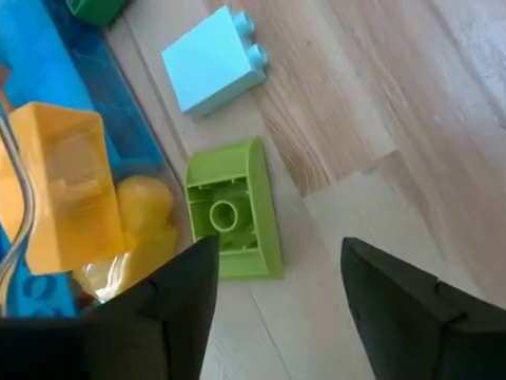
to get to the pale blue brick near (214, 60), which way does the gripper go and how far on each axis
1.0 in to the left, 2.2 in up and 2.5 in forward
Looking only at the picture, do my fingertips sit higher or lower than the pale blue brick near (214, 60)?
Lower
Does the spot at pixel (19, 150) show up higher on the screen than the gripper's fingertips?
Yes
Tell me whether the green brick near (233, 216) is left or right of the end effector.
Left
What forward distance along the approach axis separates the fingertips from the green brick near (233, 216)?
1.4 in
